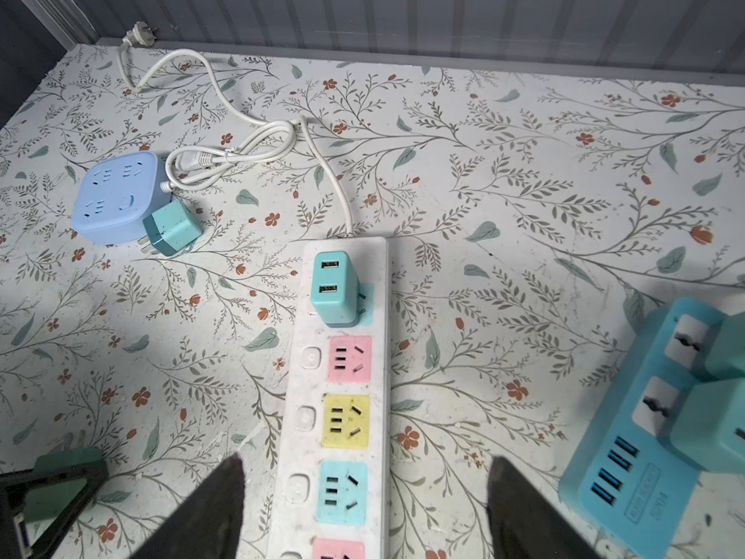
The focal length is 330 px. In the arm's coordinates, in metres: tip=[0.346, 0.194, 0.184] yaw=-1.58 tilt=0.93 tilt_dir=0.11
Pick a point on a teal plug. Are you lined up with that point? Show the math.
Teal plug: pixel (172, 227)
Where the gripper would land if lowered straight down: (398, 465)
Offset right in the picture ~ -0.219 m
Offset up in the picture ~ 0.204 m
Picture right, in the arm's axes = (cos(yaw), sin(yaw)) = (cos(-1.58), sin(-1.58)) = (-0.009, -1.000)
Picture up, in the arm's axes = (-sin(yaw), cos(yaw)) = (1.000, -0.009)
Move = offset right * picture right + offset up * picture up = -0.219 * (-0.009, -1.000) + 0.204 * (1.000, -0.009) = (0.206, 0.217) m
New position = tip + move = (0.346, 0.194) + (0.206, 0.217) = (0.552, 0.411) m
Distance to move = sqrt(0.206**2 + 0.217**2) = 0.299 m
Lined up (within 0.02 m)? 0.299 >= 0.02, so no
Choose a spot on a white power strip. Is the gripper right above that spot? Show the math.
White power strip: pixel (332, 482)
Where the gripper would land if lowered straight down: (398, 465)
Offset right in the picture ~ -0.044 m
Offset up in the picture ~ -0.009 m
Picture right, in the arm's axes = (cos(yaw), sin(yaw)) = (cos(-1.58), sin(-1.58)) = (-0.009, -1.000)
Picture up, in the arm's axes = (-sin(yaw), cos(yaw)) = (1.000, -0.009)
Move = offset right * picture right + offset up * picture up = -0.044 * (-0.009, -1.000) + (-0.009) * (1.000, -0.009) = (-0.009, 0.044) m
New position = tip + move = (0.346, 0.194) + (-0.009, 0.044) = (0.337, 0.238) m
Distance to move = sqrt((-0.009)**2 + 0.044**2) = 0.045 m
Lined up (within 0.02 m)? 0.045 >= 0.02, so no
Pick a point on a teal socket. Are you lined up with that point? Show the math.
Teal socket: pixel (733, 421)
Where the gripper would land if lowered straight down: (398, 465)
Offset right in the picture ~ 0.172 m
Offset up in the picture ~ 0.019 m
Picture right, in the arm's axes = (cos(yaw), sin(yaw)) = (cos(-1.58), sin(-1.58)) = (-0.009, -1.000)
Picture up, in the arm's axes = (-sin(yaw), cos(yaw)) = (1.000, -0.009)
Move = offset right * picture right + offset up * picture up = 0.172 * (-0.009, -1.000) + 0.019 * (1.000, -0.009) = (0.017, -0.172) m
New position = tip + move = (0.346, 0.194) + (0.017, -0.172) = (0.363, 0.022) m
Distance to move = sqrt(0.017**2 + (-0.172)**2) = 0.173 m
Lined up (within 0.02 m)? 0.173 >= 0.02, so no
